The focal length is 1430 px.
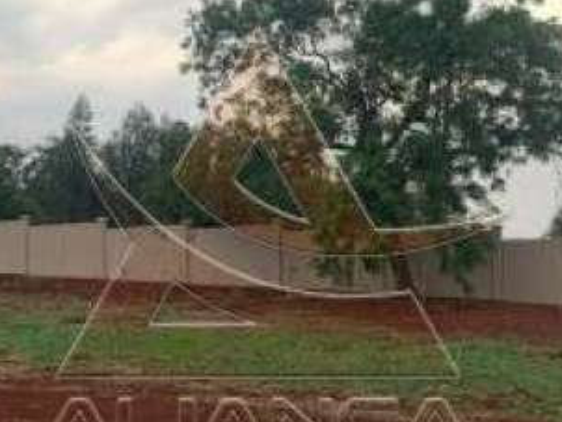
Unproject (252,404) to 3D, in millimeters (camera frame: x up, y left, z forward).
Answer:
(-2129, 317, 15689)

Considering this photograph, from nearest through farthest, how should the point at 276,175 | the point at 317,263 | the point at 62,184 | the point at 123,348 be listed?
the point at 123,348, the point at 276,175, the point at 317,263, the point at 62,184

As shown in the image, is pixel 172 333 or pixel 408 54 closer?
pixel 172 333

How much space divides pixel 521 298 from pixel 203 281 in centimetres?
965

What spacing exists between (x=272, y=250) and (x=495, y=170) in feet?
22.6

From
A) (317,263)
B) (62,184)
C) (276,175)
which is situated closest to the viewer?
(276,175)

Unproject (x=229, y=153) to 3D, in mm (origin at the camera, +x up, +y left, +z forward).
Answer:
(1033, 918, 25742)

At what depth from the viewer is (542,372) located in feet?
67.5

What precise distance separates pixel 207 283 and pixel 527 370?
2313 centimetres

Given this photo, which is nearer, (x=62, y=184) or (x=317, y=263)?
(x=317, y=263)

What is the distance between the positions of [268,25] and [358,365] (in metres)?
21.9

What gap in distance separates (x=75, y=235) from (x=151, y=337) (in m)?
22.6

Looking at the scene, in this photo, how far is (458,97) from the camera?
1526 inches

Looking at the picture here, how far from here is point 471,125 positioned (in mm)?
38587

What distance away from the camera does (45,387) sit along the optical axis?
54.9ft

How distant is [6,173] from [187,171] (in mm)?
47193

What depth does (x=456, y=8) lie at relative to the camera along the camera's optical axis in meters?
38.6

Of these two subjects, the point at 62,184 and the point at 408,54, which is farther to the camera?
the point at 62,184

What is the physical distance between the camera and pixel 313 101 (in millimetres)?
38480

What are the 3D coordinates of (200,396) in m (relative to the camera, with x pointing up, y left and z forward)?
(-2.10, 0.91, 16.07)

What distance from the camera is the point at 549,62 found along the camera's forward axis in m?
38.9

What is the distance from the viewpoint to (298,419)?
14836mm

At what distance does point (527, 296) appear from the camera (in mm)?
39667
